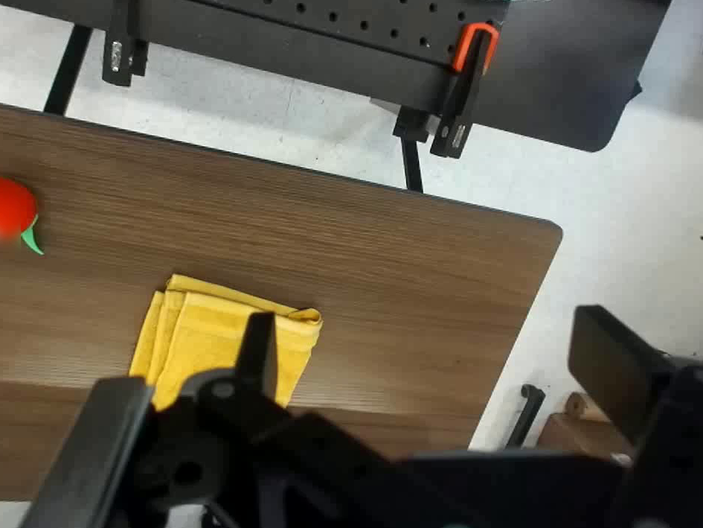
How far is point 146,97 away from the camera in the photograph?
1.07 metres

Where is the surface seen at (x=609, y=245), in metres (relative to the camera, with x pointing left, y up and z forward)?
(-0.691, 0.050, 1.468)

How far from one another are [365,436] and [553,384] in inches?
45.03

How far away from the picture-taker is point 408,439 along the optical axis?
0.71 metres

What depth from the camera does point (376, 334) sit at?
0.63 m

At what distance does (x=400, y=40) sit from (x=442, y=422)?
0.47 meters

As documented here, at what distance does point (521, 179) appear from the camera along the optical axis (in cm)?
132.5

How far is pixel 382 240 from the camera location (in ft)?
1.90

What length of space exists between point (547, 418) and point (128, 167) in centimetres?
157.1

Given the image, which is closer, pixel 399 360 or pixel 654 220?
pixel 399 360

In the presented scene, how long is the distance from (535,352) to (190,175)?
132.3cm

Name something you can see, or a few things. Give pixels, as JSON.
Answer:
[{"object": "clamp", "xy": [466, 89]}, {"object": "black bench", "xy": [318, 56]}, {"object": "orange handle", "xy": [463, 49]}]

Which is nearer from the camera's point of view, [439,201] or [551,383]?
[439,201]

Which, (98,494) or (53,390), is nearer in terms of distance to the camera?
(98,494)

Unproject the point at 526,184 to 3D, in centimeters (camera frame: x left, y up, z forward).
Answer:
(-42.6, 19.4, 133.4)

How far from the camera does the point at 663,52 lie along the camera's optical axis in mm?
1246

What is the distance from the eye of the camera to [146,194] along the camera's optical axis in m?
0.51

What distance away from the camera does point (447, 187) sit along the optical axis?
1295 mm
